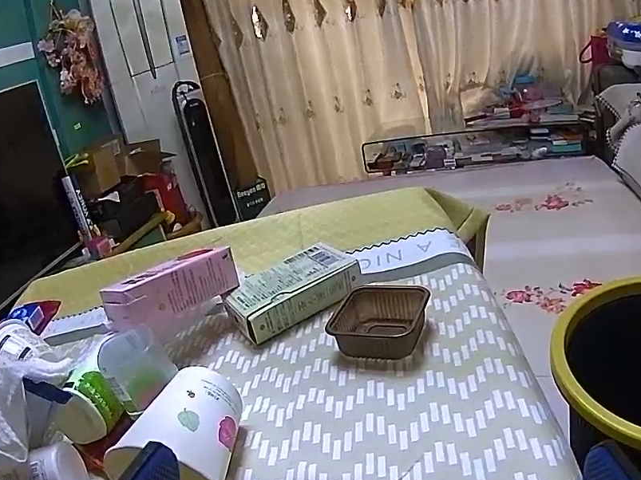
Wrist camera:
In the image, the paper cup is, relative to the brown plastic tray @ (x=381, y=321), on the left.
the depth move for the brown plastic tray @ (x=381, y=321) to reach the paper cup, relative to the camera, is closer
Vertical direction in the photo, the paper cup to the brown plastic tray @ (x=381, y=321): up.
